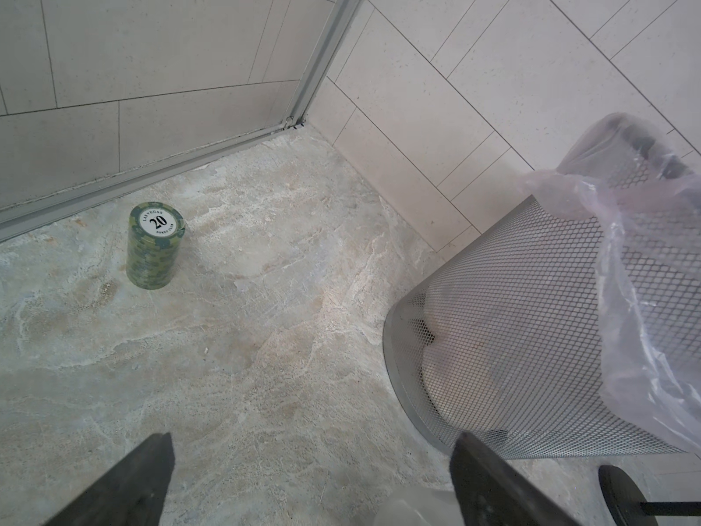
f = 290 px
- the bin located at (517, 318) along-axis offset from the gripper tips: 152 millimeters.
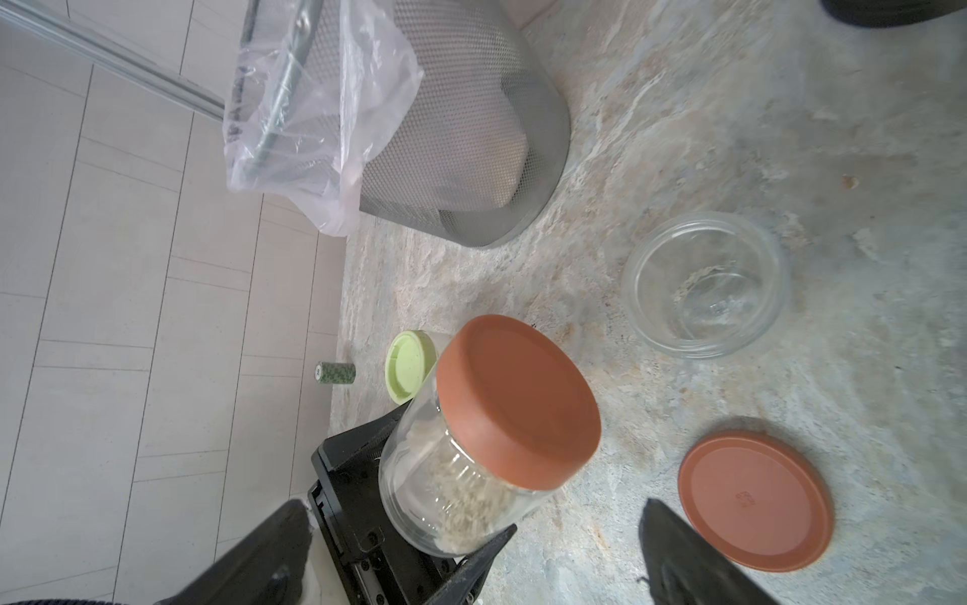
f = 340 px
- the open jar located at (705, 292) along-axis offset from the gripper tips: 199 millimeters.
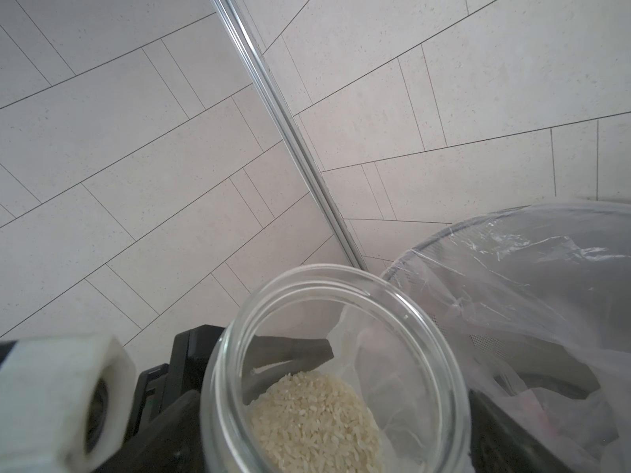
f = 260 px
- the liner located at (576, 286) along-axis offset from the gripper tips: 143 millimeters.
